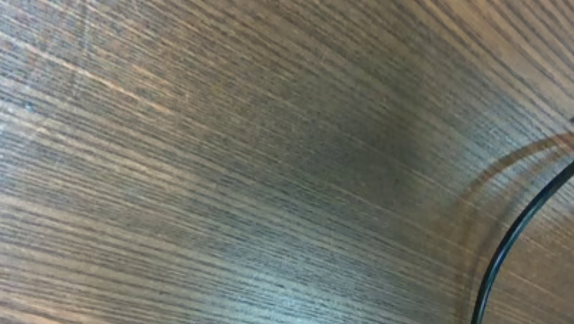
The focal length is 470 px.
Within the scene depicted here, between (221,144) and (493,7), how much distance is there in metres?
0.082

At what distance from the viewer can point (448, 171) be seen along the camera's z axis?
0.478 ft

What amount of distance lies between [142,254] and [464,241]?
0.108 metres

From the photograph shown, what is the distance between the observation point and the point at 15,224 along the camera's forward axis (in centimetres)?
11.4

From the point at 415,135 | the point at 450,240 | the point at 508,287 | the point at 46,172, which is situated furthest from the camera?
the point at 508,287

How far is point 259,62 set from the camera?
4.50 inches

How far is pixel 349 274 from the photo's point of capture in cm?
15.2

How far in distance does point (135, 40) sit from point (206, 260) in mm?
63

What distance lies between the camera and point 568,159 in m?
0.159

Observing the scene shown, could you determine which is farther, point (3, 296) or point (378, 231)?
point (378, 231)

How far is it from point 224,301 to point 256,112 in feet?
0.201

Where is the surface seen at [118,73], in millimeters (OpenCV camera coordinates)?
(-38, -20, 106)

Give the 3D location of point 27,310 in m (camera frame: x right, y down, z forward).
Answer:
(-0.070, 0.040, 0.125)

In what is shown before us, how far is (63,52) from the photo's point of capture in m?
0.102

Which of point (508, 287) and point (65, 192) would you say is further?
point (508, 287)

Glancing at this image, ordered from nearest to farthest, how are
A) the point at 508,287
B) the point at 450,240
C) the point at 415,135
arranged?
the point at 415,135 < the point at 450,240 < the point at 508,287

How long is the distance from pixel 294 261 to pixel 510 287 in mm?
97

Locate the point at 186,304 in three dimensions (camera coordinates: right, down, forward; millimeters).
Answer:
(-30, 43, 139)

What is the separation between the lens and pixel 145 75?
0.355ft

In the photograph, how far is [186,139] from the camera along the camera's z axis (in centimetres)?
11.7

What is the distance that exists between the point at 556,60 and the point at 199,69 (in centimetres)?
10.7

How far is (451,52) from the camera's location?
0.420 feet

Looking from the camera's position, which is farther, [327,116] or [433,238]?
[433,238]
